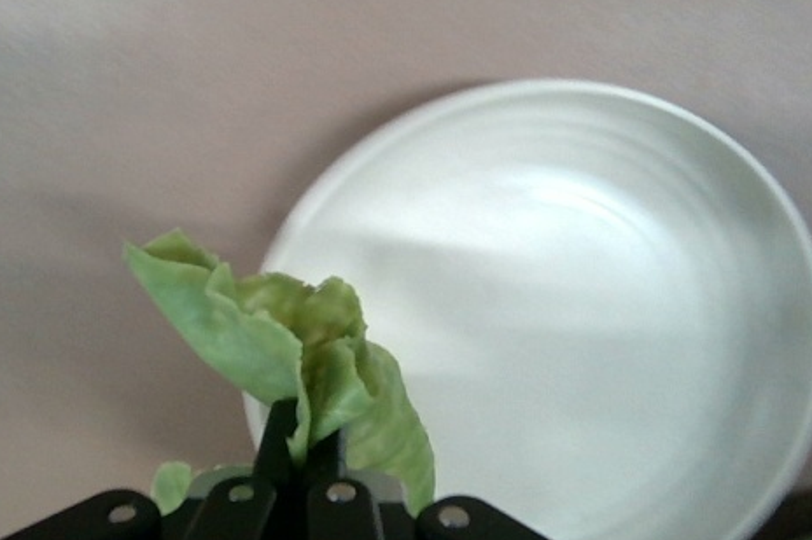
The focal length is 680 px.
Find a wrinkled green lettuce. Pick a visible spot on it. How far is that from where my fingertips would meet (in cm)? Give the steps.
Where the fingertips would meet: pixel (307, 462), depth ≈ 16.4 cm
Wrinkled green lettuce: pixel (284, 338), depth ≈ 13.9 cm
Ahead = object depth − fingertip depth = 13.9 − 16.4 = -2.5 cm
Right of the fingertips ≈ -0.3 cm
Down from the fingertips ≈ -3.5 cm
Straight-line distance = √(ahead² + right² + down²) = √((-2.5)² + (-0.3)² + (-3.5)²) = 4.3 cm
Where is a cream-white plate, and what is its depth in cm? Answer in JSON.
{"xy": [592, 285], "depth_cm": 24.6}
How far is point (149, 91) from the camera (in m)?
0.236
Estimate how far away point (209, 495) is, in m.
0.120
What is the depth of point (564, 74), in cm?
23.7
